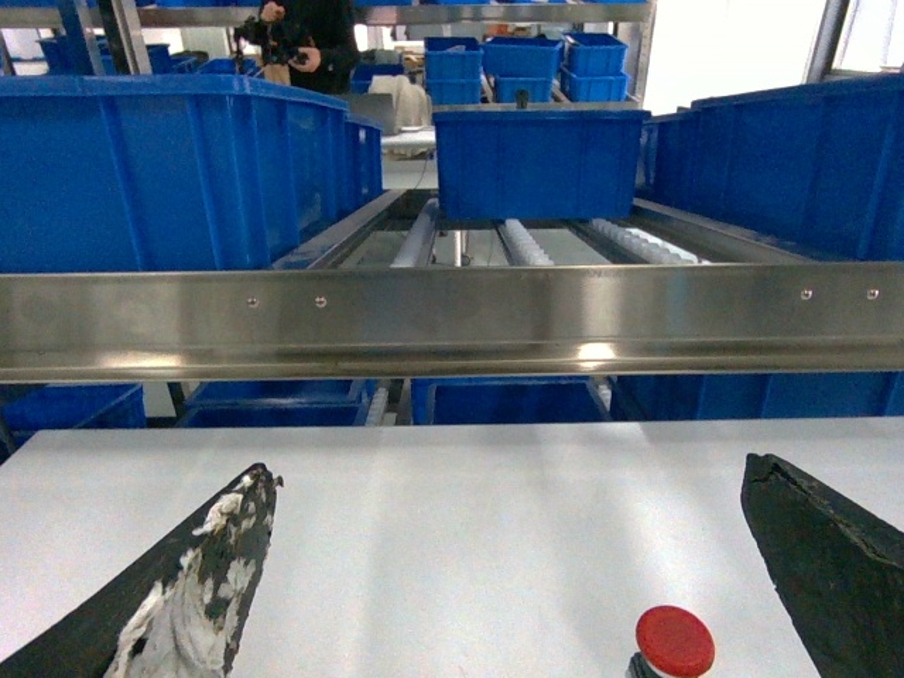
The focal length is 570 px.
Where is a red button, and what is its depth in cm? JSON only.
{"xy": [671, 640], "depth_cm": 27.6}
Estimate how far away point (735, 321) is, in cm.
48.8
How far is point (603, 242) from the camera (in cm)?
84.1
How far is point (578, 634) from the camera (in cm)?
36.7
